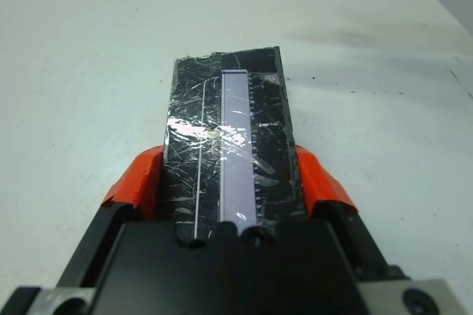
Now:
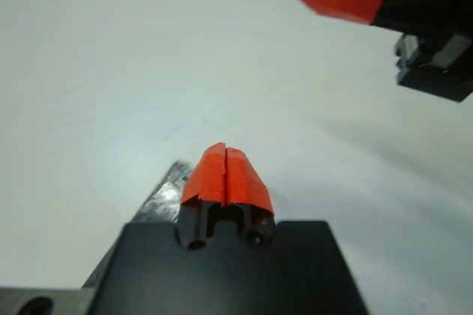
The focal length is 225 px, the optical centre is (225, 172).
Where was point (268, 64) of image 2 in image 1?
[243, 1]
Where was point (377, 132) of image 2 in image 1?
[343, 22]
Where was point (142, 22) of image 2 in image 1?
[128, 0]
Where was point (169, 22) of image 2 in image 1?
out of view
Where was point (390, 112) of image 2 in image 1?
[348, 9]
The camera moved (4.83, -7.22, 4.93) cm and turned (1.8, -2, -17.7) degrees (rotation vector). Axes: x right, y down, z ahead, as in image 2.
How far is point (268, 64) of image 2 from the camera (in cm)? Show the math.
Same point in image 1: (243, 1)
Lens distortion: small
With the camera's turn undone = (243, 1) rotated by (-1.8, 2, 17.7) degrees = (300, 25)
Shift in y = 25 - 64 = -39 px
Pixels from centre = 25 - 172 = -147 px
Depth = (focal length * move down - pixels from centre * move ahead) / shift = (225 * (-7.22) - (-147) * 4.93) / (-39) = (-1624.5 - (-724.71)) / (-39) = -899.79 / (-39) = 23.1 cm
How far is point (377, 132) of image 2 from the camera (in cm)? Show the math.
Same point in image 1: (343, 22)
Lens distortion: small
With the camera's turn undone = (343, 22) rotated by (-1.8, 2, 17.7) degrees = (390, 73)
Shift in y = 73 - 132 = -59 px
Pixels from centre = 73 - 172 = -99 px
Depth = (focal length * move down - pixels from centre * move ahead) / shift = (225 * (-7.22) - (-99) * 4.93) / (-59) = (-1624.5 - (-488.07)) / (-59) = -1136.43 / (-59) = 19.3 cm
